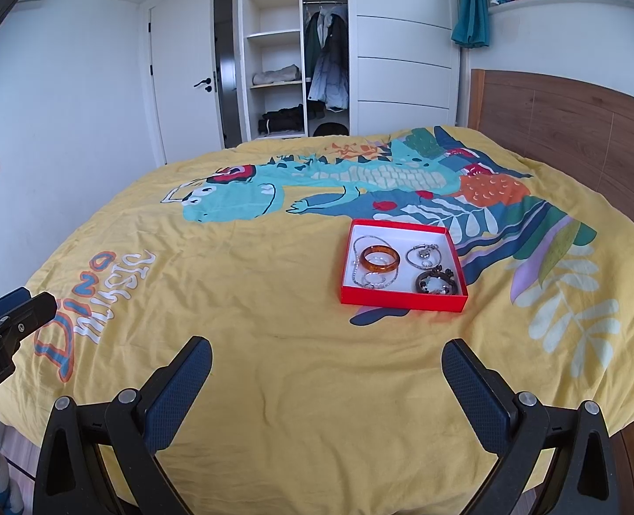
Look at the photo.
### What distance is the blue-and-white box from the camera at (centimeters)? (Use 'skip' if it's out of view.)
skip

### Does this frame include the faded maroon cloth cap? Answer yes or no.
No

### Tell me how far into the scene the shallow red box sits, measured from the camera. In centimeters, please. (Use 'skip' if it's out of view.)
39 cm

